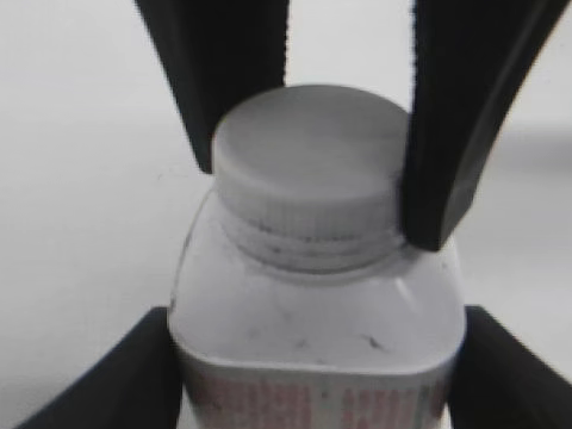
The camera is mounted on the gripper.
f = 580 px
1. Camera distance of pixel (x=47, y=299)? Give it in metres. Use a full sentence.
The distance from the camera to pixel (x=47, y=299) is 0.246 meters.
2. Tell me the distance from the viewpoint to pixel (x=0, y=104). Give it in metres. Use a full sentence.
The image puts pixel (x=0, y=104) at a depth of 0.388 meters.
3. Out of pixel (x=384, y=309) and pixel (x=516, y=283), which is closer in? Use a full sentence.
Between pixel (x=384, y=309) and pixel (x=516, y=283), the one that comes first in depth is pixel (x=384, y=309).
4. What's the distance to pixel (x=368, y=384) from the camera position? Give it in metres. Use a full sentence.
Seen from the camera, pixel (x=368, y=384) lies at a depth of 0.099 meters.
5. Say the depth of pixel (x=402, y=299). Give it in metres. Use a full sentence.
The estimated depth of pixel (x=402, y=299) from the camera is 0.099 meters.
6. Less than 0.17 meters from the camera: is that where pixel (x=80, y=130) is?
No
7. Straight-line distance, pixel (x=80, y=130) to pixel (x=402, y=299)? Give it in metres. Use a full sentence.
Measured in 3D, the distance from pixel (x=80, y=130) to pixel (x=402, y=299) is 0.304 meters.
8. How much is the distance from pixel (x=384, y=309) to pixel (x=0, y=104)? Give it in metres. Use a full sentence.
The estimated distance from pixel (x=0, y=104) to pixel (x=384, y=309) is 0.365 meters.
